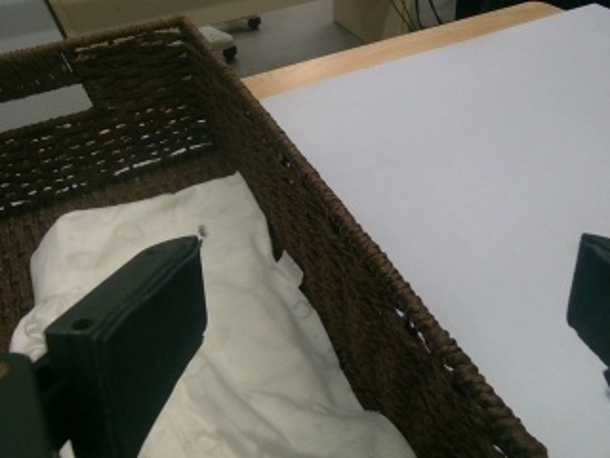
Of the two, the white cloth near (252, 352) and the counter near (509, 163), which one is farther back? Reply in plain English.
The more distant is the counter.

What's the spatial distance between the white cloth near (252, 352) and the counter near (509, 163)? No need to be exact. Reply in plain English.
27 cm

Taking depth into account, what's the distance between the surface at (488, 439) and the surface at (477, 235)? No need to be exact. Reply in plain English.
Close to 21 cm.

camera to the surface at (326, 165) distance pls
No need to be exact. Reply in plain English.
Maybe 37 cm.

